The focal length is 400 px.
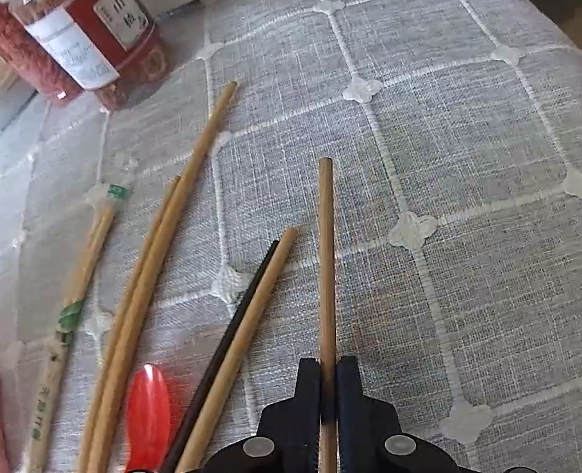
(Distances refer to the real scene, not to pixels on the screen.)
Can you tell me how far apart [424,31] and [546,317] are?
0.144m

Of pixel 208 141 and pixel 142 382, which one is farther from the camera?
pixel 208 141

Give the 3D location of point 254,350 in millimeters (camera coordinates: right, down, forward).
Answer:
(-14, 41, 140)

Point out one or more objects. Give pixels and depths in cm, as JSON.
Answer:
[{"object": "red spoon", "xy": [149, 421], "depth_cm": 13.4}, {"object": "single wooden chopstick", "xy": [326, 261], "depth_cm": 13.6}, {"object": "black chopstick", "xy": [232, 331], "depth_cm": 14.1}]

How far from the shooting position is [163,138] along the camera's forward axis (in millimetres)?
195

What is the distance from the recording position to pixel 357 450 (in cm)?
6.8

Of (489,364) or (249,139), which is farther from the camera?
(249,139)

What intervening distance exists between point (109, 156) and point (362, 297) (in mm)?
160

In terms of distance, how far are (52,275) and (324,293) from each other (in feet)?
0.504

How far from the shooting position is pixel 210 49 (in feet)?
0.690

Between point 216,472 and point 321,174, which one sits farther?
point 321,174

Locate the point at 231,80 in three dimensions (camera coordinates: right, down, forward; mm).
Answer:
(-32, -82, 195)

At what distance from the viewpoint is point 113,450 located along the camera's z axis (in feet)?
0.464

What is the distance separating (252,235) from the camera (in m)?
0.157

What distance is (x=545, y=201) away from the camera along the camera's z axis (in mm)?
124

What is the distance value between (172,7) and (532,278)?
0.255 m

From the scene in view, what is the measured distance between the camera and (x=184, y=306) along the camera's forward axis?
156 mm

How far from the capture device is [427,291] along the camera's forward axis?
0.128m
